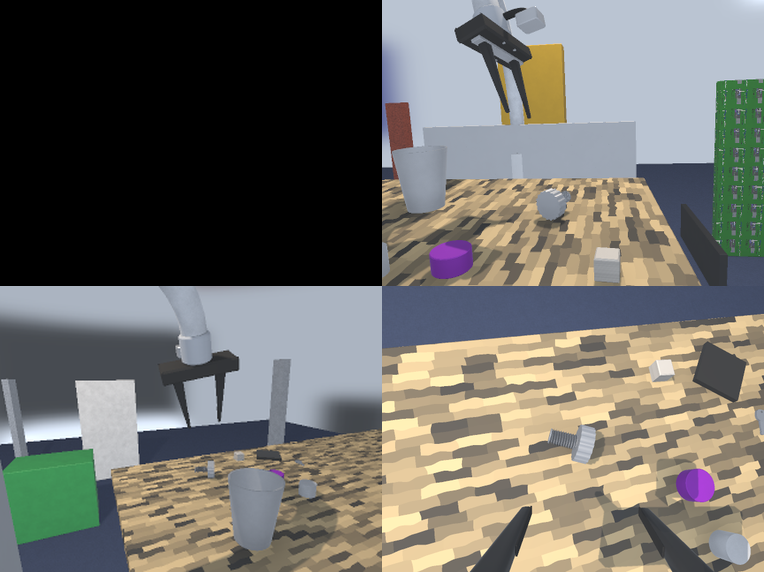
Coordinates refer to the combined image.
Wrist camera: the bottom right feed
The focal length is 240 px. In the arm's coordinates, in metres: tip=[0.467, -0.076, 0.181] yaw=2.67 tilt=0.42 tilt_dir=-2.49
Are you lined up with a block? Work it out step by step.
Block: pixel (661, 370)
Where the gripper would land: (553, 498)
Error right in the picture ≈ 0.153 m
Error up in the picture ≈ 0.186 m
Picture right, in the arm's axes = (cos(yaw), sin(yaw)) = (cos(2.67), sin(2.67)) = (-0.891, 0.454)
Picture up, in the arm's axes = (-sin(yaw), cos(yaw)) = (-0.454, -0.891)
Move = error right · picture right + error up · picture up = 0.153 · (-0.891, 0.454) + 0.186 · (-0.454, -0.891) = (-0.221, -0.096) m
Goal = tip + move = (0.467, -0.076) + (-0.221, -0.096) = (0.246, -0.172) m
Length of the move = √((-0.221)² + (-0.096)²) = 0.241 m
Lined up (within 0.02 m)? 0.241 ≥ 0.02, so no
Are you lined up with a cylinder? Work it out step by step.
Cylinder: pixel (695, 485)
Where the gripper would land: (553, 498)
Error right in the picture ≈ 0.192 m
Error up in the picture ≈ 0.020 m
Picture right, in the arm's axes = (cos(yaw), sin(yaw)) = (cos(2.67), sin(2.67)) = (-0.891, 0.454)
Picture up, in the arm's axes = (-sin(yaw), cos(yaw)) = (-0.454, -0.891)
Move = error right · picture right + error up · picture up = 0.192 · (-0.891, 0.454) + 0.020 · (-0.454, -0.891) = (-0.180, 0.069) m
Goal = tip + move = (0.467, -0.076) + (-0.180, 0.069) = (0.287, -0.007) m
Length of the move = √((-0.180)² + 0.069²) = 0.193 m
Lined up (within 0.02 m)? 0.193 ≥ 0.02, so no
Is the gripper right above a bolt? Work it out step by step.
Bolt: pixel (576, 442)
Where the gripper would land: (553, 498)
Error right in the picture ≈ 0.023 m
Error up in the picture ≈ 0.069 m
Picture right, in the arm's axes = (cos(yaw), sin(yaw)) = (cos(2.67), sin(2.67)) = (-0.891, 0.454)
Picture up, in the arm's axes = (-sin(yaw), cos(yaw)) = (-0.454, -0.891)
Move = error right · picture right + error up · picture up = 0.023 · (-0.891, 0.454) + 0.069 · (-0.454, -0.891) = (-0.052, -0.051) m
Goal = tip + move = (0.467, -0.076) + (-0.052, -0.051) = (0.415, -0.127) m
Length of the move = √((-0.052)² + (-0.051)²) = 0.073 m
Lined up (within 0.02 m)? 0.073 ≥ 0.02, so no
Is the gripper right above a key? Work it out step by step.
Key: pixel (760, 419)
Where the gripper would land: (553, 498)
Error right in the picture ≈ 0.344 m
Error up in the picture ≈ 0.129 m
Picture right, in the arm's axes = (cos(yaw), sin(yaw)) = (cos(2.67), sin(2.67)) = (-0.891, 0.454)
Picture up, in the arm's axes = (-sin(yaw), cos(yaw)) = (-0.454, -0.891)
Move = error right · picture right + error up · picture up = 0.344 · (-0.891, 0.454) + 0.129 · (-0.454, -0.891) = (-0.365, 0.041) m
Goal = tip + move = (0.467, -0.076) + (-0.365, 0.041) = (0.102, -0.035) m
Length of the move = √((-0.365)² + 0.041²) = 0.367 m
Lined up (within 0.02 m)? 0.367 ≥ 0.02, so no
